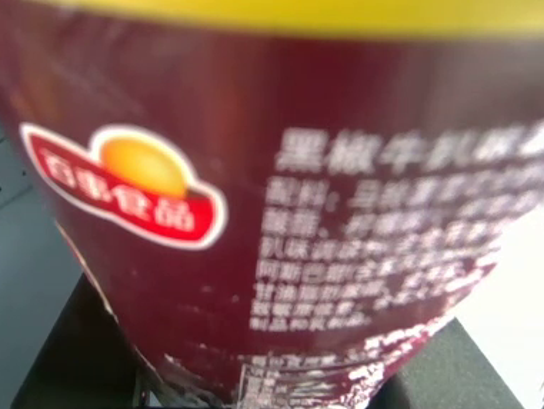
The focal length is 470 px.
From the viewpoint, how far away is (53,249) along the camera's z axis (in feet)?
1.00

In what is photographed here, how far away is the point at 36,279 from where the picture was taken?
0.950ft

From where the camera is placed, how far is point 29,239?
30.5 cm

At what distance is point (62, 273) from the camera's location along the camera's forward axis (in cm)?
29.7

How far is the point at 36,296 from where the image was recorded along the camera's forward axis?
11.16 inches
